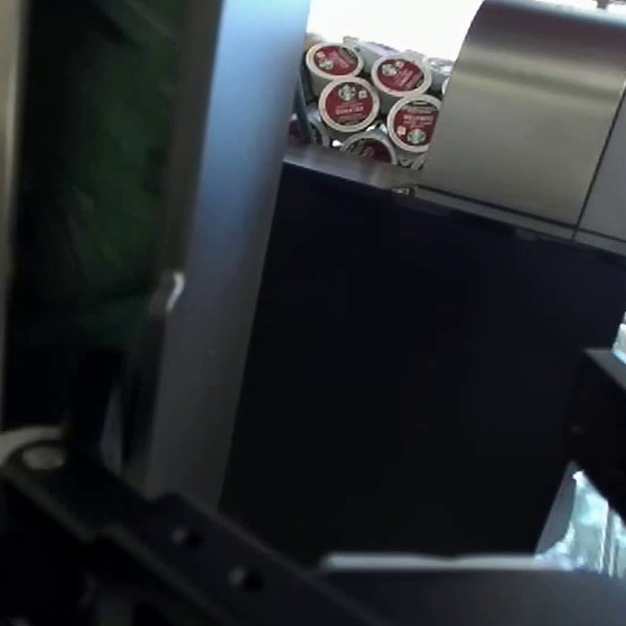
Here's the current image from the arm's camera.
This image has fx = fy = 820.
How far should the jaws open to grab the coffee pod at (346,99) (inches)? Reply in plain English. The coffee pod at (346,99): about 1.9 inches.
